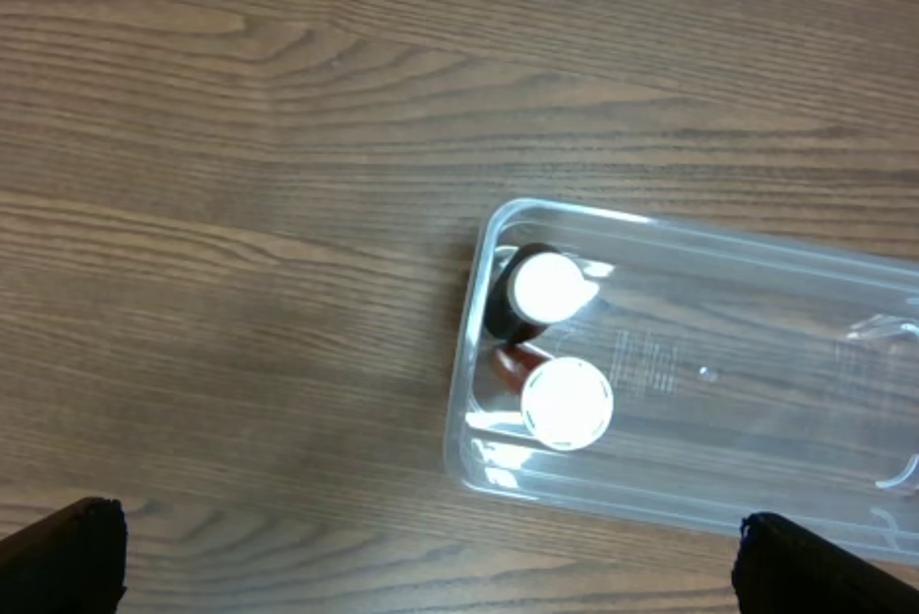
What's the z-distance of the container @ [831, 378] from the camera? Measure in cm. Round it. Roughly 39 centimetres
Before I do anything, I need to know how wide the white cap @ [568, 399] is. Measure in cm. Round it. Roughly 3 centimetres
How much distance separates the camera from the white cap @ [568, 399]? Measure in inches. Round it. Roughly 9 inches
